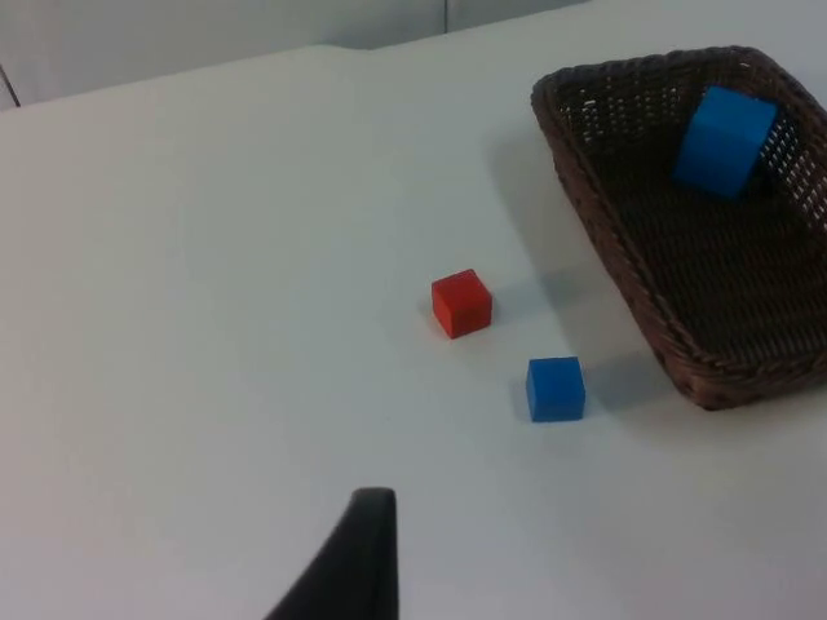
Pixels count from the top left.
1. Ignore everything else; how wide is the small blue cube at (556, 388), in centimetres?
3.1
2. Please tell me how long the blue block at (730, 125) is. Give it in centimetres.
6.9
